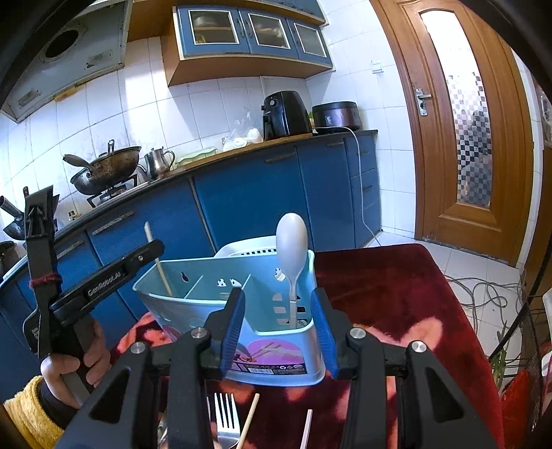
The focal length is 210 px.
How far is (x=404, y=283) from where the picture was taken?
29.1 centimetres

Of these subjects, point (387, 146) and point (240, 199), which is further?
point (387, 146)

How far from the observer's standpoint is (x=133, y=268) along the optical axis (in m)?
0.15

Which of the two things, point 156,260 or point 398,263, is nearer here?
point 156,260

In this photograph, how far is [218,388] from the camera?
20.3cm

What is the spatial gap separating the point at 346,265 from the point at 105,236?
0.65 meters

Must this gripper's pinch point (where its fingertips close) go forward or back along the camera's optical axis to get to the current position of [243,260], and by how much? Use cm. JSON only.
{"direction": "forward", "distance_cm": 7.5}

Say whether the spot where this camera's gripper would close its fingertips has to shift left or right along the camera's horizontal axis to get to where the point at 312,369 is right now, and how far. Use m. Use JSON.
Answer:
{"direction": "right", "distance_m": 0.034}

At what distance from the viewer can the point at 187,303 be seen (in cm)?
15.6

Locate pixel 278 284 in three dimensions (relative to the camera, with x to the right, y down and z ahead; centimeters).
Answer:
(0.2, 4.4, 20.6)

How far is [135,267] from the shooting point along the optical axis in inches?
6.32

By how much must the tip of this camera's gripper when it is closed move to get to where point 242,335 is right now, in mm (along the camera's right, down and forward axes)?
(-30, 43, 32)

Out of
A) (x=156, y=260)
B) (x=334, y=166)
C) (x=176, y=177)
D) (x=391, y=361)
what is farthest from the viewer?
(x=334, y=166)

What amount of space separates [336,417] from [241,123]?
1.17 metres

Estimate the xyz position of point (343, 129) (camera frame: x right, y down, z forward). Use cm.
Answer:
(39.7, -65.3, 108.8)

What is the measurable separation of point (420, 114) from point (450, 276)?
0.99 m

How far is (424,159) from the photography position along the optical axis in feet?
3.38

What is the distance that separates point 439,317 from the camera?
0.683 ft

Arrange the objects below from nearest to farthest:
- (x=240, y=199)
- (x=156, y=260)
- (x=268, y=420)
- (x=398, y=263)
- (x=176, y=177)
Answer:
(x=268, y=420)
(x=156, y=260)
(x=398, y=263)
(x=176, y=177)
(x=240, y=199)

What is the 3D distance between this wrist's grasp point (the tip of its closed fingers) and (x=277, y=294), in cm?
8.4

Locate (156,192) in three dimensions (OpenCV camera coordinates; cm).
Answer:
(-36.4, -14.2, 55.8)

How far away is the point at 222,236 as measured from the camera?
0.73 meters

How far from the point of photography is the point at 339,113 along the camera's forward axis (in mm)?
1103

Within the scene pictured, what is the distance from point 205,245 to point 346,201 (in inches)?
32.37

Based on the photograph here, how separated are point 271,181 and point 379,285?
0.62 m

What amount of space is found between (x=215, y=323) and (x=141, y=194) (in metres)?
0.60
